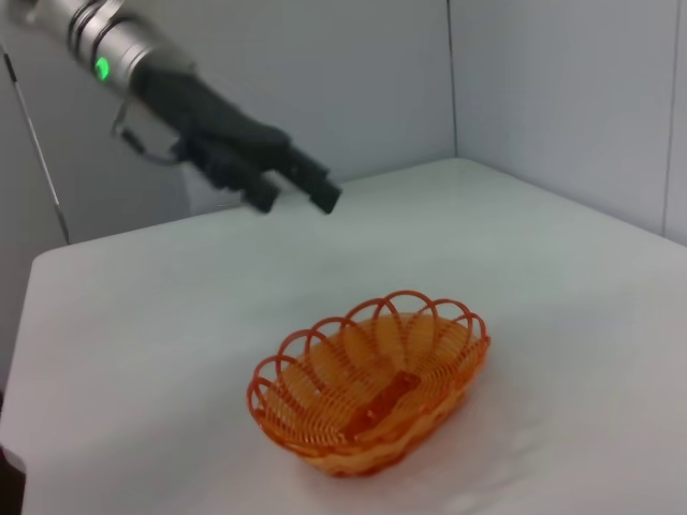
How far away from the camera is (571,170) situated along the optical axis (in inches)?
28.61

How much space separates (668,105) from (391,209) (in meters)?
0.315

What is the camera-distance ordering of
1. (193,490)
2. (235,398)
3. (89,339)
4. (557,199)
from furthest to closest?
(557,199) > (89,339) > (235,398) > (193,490)

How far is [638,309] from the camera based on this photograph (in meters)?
0.504

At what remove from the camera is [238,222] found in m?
0.812

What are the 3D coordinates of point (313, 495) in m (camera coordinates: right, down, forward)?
(-0.021, 0.133, 0.369)

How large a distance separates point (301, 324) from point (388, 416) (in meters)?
0.156

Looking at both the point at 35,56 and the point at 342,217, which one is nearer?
the point at 342,217

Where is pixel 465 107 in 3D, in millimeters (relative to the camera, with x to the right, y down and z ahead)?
(158, -208, 898)

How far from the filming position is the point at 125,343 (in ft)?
1.836

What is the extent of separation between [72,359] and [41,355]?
0.034m

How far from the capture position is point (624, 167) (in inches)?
25.70

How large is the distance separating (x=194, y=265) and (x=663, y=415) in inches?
18.81

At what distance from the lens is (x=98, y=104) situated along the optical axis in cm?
107.8

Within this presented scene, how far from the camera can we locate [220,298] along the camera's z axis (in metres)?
0.616

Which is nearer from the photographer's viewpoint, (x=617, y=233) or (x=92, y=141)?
(x=617, y=233)

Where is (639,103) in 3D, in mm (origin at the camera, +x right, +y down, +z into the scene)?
(269, -145, 613)

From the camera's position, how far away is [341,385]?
1.445ft

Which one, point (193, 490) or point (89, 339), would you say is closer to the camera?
point (193, 490)

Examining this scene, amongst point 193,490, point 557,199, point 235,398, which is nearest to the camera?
point 193,490

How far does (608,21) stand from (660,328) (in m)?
0.312

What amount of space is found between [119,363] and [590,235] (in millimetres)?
448

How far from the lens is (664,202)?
61.5 centimetres
